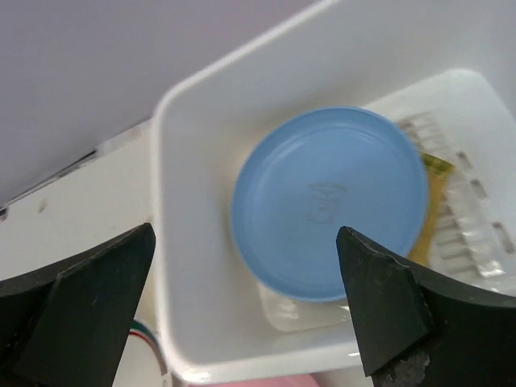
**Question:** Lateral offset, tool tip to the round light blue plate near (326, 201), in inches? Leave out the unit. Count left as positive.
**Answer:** -3

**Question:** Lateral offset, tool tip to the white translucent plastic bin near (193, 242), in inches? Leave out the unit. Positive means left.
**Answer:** 2

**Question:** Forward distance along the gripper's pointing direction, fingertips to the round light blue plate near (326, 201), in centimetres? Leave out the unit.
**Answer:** 12

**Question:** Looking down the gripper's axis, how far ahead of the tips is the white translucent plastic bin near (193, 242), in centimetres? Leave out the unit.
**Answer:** 8

